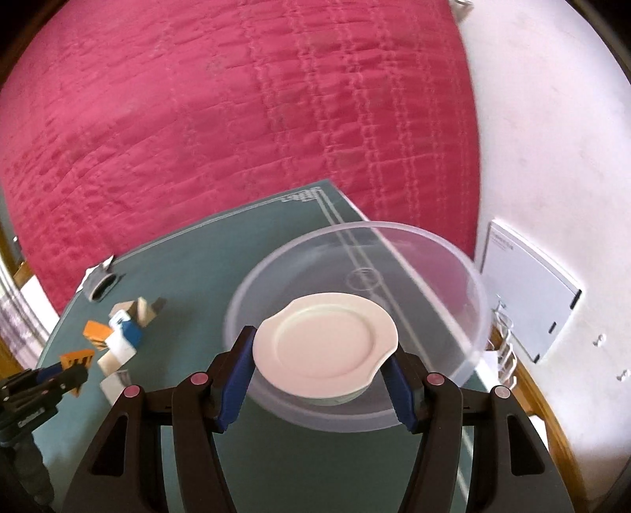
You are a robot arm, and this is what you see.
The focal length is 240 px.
estimated depth of point (131,236) (millimetres):
524
camera distance difference point (220,216) vs point (312,435) (millimetres):
389
camera range to point (190,393) (millimetres):
64
farther-by point (200,186) vs point (409,409) (millimetres):
450
point (316,428) depth value (millimetres):
115
est. distance point (409,409) to point (190,393) (millimetres):
71
